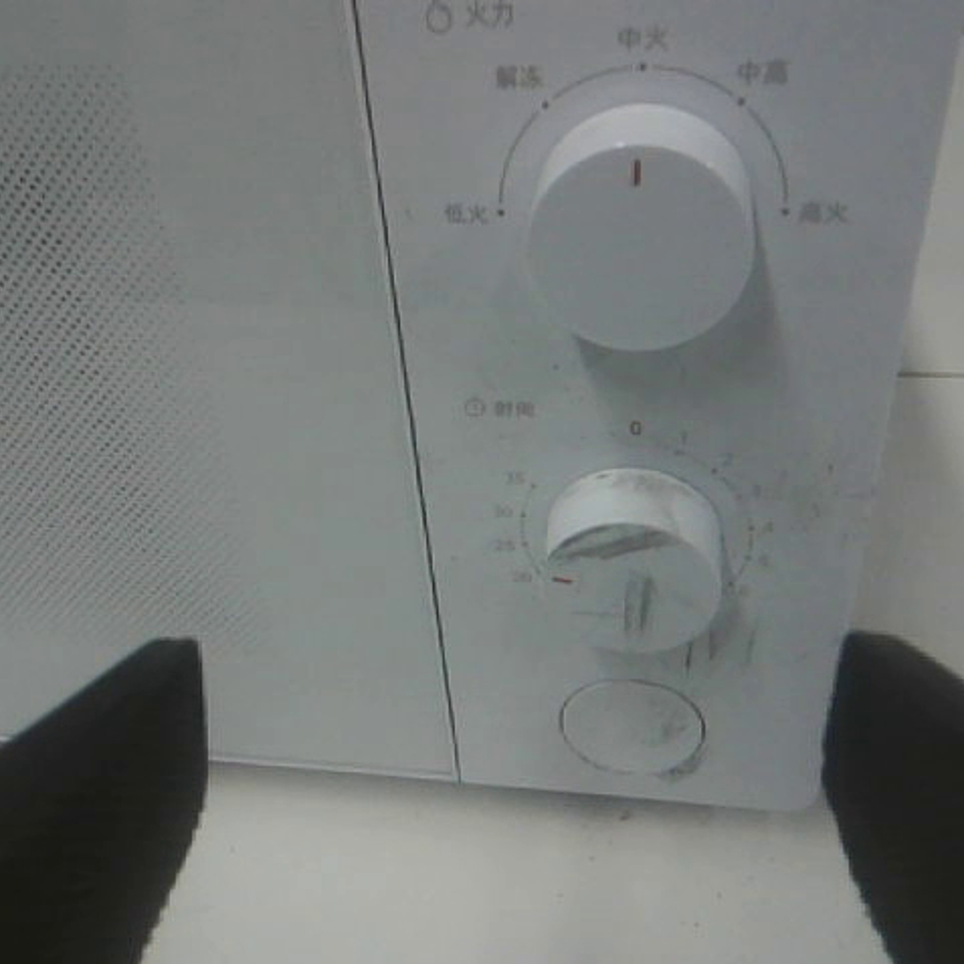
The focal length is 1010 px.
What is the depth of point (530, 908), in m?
0.262
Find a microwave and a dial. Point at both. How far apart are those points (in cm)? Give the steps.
Microwave: pixel (423, 354), depth ≈ 19.7 cm
Dial: pixel (643, 243), depth ≈ 15.9 cm
Difference across the image ≈ 4.1 cm
Depth difference = 19.7 - 15.9 = 3.8 cm
Distance = √(difference across the image² + depth difference²) = √(4.1² + 3.8²) = 5.6 cm
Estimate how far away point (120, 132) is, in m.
0.181
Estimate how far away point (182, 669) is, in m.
0.111
